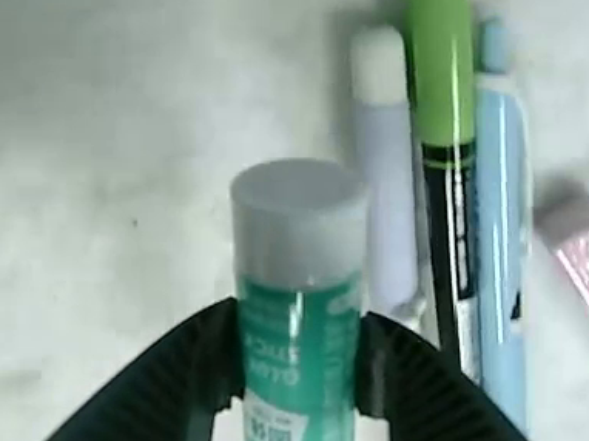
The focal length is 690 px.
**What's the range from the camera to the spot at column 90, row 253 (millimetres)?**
From where the picture was taken, the spot at column 90, row 253 is about 166 mm away.

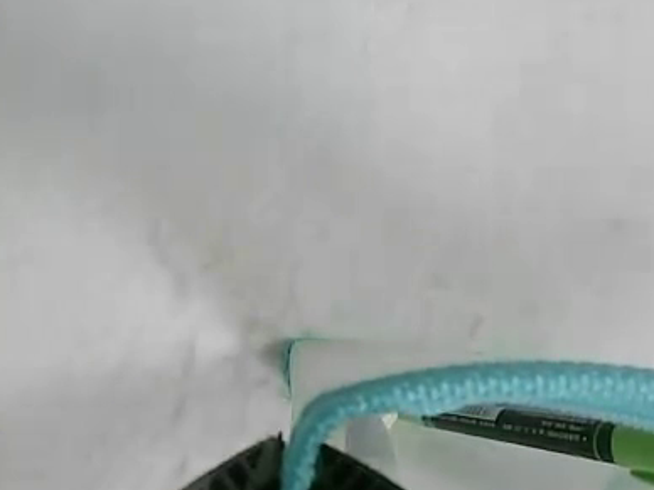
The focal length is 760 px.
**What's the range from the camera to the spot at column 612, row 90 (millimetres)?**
From where the picture was taken, the spot at column 612, row 90 is about 342 mm away.

